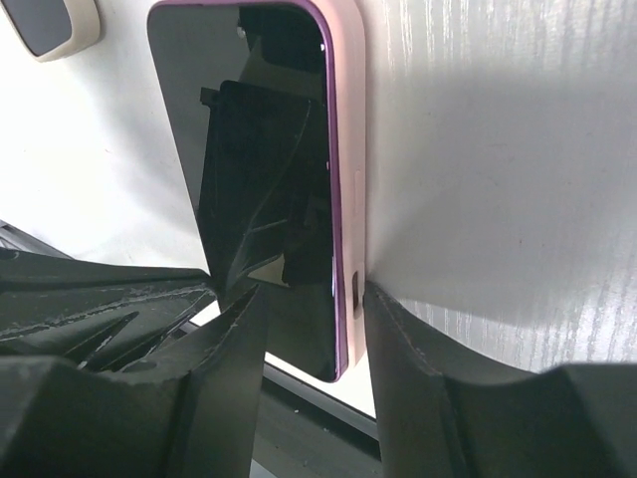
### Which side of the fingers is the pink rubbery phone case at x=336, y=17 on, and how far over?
right 5 mm

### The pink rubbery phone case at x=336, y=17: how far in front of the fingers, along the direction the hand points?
19 mm

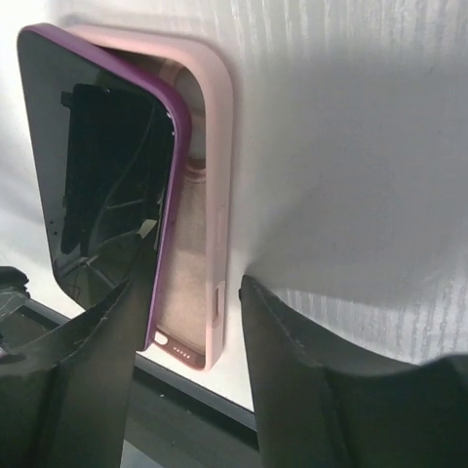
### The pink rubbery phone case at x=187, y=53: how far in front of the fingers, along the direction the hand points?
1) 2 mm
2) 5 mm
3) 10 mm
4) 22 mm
4) 22 mm

